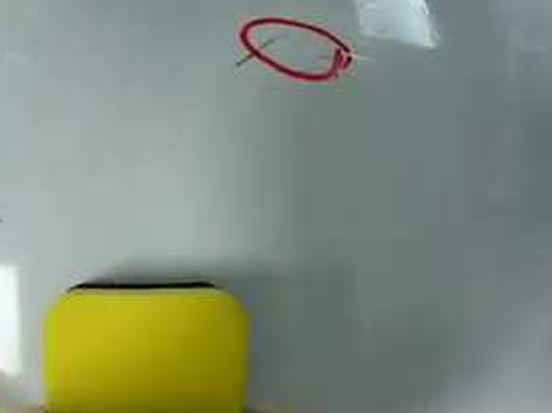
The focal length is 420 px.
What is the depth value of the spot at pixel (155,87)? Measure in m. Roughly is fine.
0.12 m.

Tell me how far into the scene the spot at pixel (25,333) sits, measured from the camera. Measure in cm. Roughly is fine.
10 cm.

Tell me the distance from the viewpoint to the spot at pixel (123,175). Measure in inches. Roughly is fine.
5 in.

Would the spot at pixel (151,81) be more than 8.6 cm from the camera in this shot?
Yes.

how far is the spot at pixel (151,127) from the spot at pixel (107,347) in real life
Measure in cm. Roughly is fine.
7 cm.

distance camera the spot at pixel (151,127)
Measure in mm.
122 mm.

